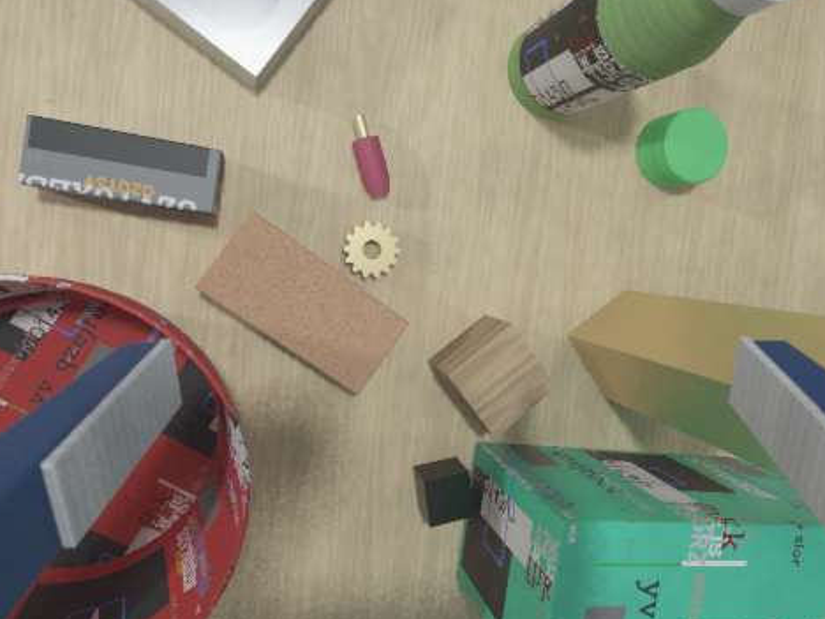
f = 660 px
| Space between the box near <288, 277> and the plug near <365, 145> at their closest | 3.6 centimetres |
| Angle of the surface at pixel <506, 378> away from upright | 90° |
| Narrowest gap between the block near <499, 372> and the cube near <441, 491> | 2.0 centimetres |
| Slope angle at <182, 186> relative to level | 0° |
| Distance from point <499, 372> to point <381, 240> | 7.8 centimetres |
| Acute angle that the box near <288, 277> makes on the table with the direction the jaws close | 37° |
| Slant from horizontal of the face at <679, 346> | 90° |
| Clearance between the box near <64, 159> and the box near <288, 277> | 1.1 centimetres |
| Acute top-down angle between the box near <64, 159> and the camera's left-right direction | 9° |
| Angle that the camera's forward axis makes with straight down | 14° |
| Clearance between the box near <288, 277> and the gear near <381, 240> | 0.4 centimetres |
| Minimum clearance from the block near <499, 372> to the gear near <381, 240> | 4.7 centimetres |
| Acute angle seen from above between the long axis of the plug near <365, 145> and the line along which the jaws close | 74° |
